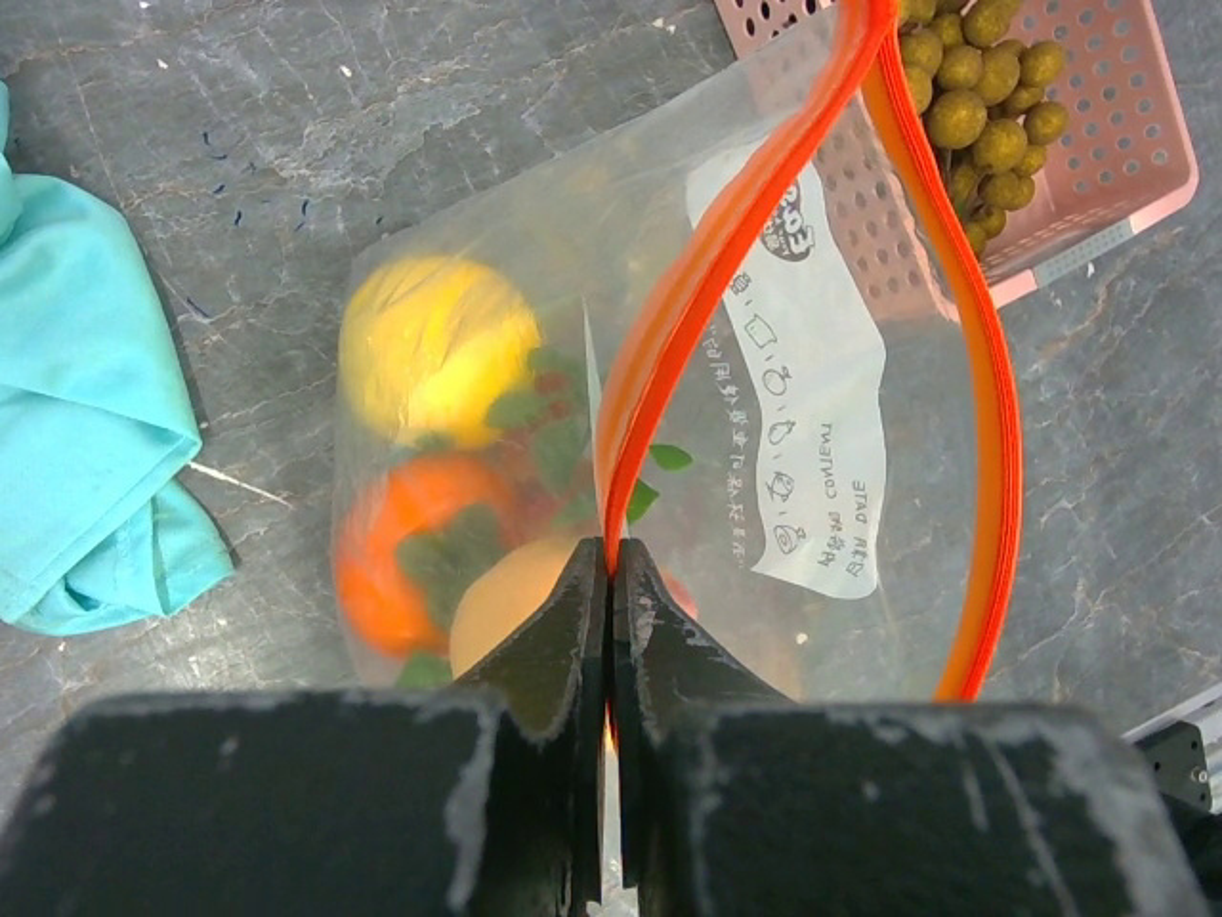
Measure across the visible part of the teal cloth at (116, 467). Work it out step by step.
Physical span: about 16.5 cm
Opposite edges: (116, 213), (116, 625)
Span in the image = 625 - 213 = 412 px
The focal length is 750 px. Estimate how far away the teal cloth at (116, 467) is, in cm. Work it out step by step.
Distance = focal length * physical span / span in the image = 750 * 16.5 / 412 = 30.0 cm
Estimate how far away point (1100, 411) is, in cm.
50.4
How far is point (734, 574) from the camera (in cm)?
40.3
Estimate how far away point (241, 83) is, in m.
0.317
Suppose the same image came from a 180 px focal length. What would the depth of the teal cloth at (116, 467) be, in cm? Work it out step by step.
Distance = focal length * physical span / span in the image = 180 * 16.5 / 412 = 7.2 cm
